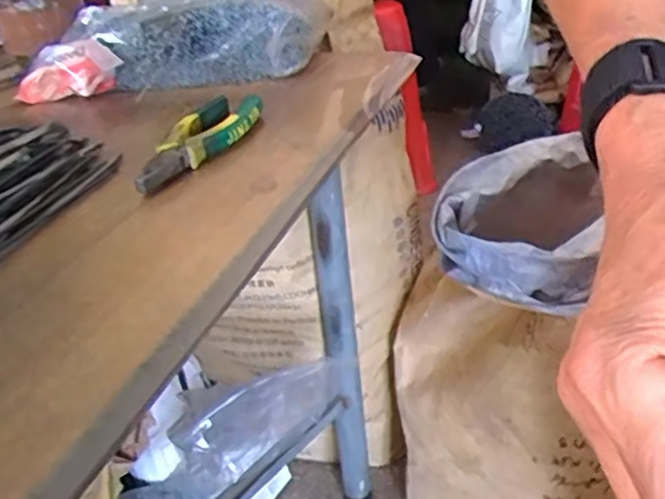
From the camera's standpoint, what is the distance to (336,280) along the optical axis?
778 millimetres

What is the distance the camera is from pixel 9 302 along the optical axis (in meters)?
0.351

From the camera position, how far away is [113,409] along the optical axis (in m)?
0.272

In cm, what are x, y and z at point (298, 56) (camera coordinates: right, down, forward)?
(-3.2, -18.3, 64.9)

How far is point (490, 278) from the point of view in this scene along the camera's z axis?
27.96 inches

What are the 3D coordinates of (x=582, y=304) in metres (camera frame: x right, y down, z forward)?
(0.264, 0.058, 0.709)

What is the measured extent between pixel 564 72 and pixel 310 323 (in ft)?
5.748

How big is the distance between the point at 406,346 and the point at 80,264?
579 mm

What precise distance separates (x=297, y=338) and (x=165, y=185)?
1.404ft

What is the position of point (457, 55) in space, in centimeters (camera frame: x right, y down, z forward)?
(43.8, -68.1, 237.5)

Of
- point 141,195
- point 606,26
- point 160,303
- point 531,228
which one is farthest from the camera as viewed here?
point 531,228

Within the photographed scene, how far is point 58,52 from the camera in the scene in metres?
0.659

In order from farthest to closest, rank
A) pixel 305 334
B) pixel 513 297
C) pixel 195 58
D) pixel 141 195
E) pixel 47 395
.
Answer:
1. pixel 305 334
2. pixel 513 297
3. pixel 195 58
4. pixel 141 195
5. pixel 47 395

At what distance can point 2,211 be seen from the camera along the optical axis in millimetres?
425

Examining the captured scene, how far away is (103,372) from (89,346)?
21mm

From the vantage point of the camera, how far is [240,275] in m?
0.352

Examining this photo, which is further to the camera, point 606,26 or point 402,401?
point 402,401

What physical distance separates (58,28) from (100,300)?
473mm

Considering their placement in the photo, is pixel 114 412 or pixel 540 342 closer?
pixel 114 412

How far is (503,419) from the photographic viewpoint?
2.661ft

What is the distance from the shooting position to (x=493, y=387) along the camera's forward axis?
80.4 centimetres

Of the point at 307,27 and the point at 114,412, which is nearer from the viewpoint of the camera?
the point at 114,412

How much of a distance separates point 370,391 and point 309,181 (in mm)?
552
